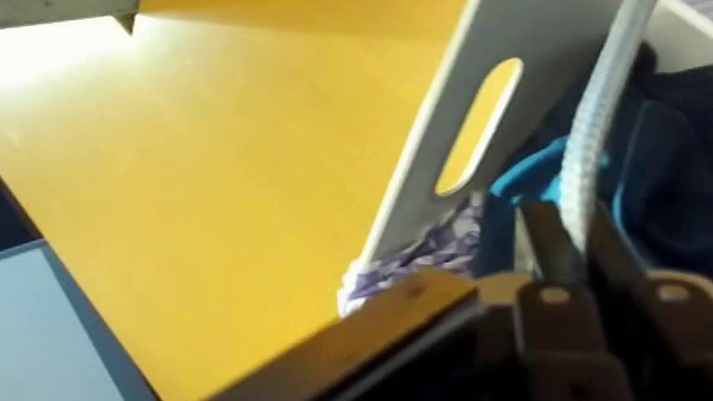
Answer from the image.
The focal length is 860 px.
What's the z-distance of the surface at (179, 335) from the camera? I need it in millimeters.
1071 mm

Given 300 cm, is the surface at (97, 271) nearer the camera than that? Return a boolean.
true

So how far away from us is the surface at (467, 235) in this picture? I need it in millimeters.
541 mm

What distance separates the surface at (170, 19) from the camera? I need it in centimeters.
91.3 cm

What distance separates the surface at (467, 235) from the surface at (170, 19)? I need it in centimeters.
50.2 cm

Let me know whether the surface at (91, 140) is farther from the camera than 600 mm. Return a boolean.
true

